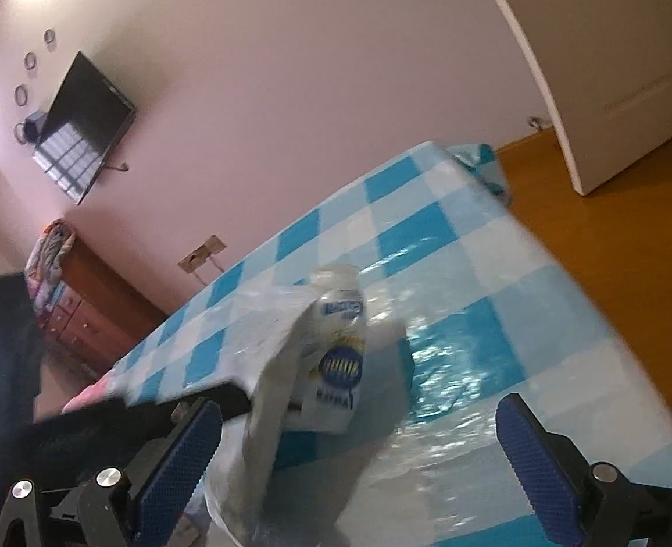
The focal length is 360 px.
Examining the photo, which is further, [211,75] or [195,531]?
[211,75]

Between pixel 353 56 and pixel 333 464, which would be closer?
pixel 333 464

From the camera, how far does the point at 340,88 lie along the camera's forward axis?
45.28 inches

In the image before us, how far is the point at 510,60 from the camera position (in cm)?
97.4

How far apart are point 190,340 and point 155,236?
1.582m

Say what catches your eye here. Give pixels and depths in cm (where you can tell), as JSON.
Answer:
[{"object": "wooden cabinet", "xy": [91, 300], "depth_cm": 173.4}, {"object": "small white bottle", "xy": [338, 365], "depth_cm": 16.7}, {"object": "white door", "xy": [620, 34]}]

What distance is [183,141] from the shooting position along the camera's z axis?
1342 mm

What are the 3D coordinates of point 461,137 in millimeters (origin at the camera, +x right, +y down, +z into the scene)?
(455, -515, 1207)

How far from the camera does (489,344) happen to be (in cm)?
15.6

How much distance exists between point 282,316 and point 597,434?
151 mm

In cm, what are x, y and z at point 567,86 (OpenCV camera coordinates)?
(57.4, -49.5, 68.4)

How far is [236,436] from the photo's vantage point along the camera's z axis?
14.7 centimetres

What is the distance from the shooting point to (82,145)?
4.142 ft

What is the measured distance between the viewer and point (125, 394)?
0.411 m

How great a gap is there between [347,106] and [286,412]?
123.2 centimetres

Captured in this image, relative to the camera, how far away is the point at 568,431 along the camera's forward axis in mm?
104

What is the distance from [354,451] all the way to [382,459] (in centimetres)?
1.8

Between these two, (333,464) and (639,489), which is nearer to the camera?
(639,489)
